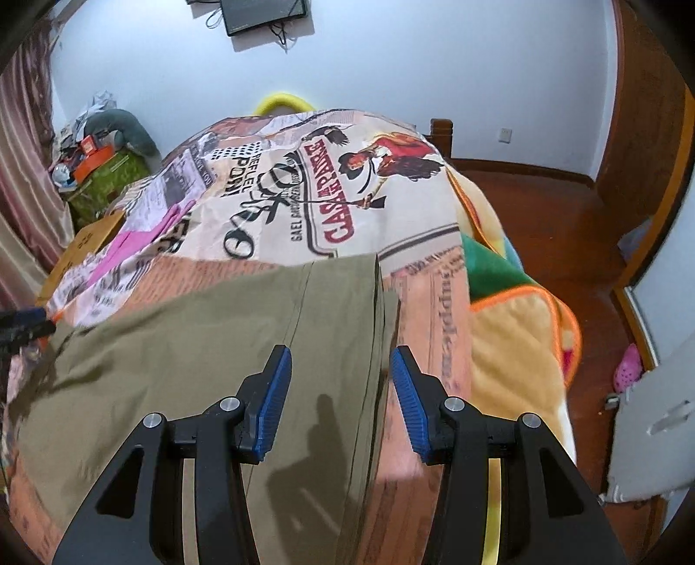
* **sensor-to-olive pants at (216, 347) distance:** 199mm.
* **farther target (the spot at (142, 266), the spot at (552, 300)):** The spot at (142, 266).
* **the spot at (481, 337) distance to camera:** 197mm.
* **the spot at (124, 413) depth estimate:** 151mm.
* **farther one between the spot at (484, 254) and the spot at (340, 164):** The spot at (340, 164).
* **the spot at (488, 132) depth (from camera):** 1198mm.
